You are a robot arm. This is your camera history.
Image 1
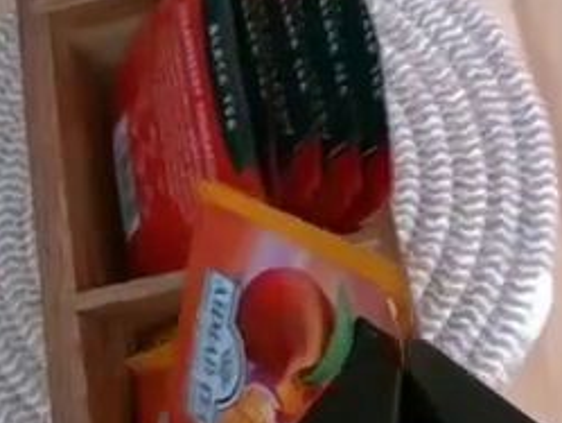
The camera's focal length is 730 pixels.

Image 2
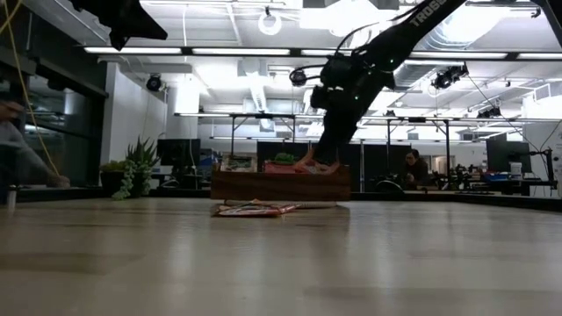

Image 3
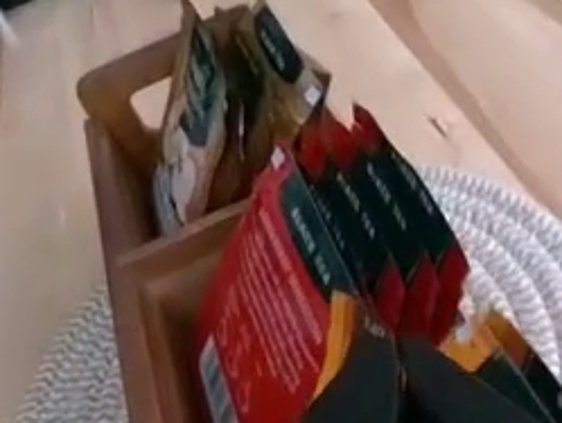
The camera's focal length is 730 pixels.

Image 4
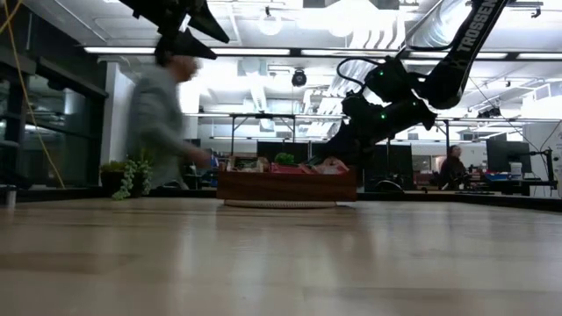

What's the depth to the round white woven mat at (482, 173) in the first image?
207 millimeters
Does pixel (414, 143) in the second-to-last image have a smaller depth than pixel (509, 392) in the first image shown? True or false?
false
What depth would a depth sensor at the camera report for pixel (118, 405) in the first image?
163 millimeters
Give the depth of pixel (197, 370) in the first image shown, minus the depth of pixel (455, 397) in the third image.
62 millimeters
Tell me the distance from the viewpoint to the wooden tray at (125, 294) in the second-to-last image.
200 millimeters
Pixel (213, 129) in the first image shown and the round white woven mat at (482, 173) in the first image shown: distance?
91 millimeters
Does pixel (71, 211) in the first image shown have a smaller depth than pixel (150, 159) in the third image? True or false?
true
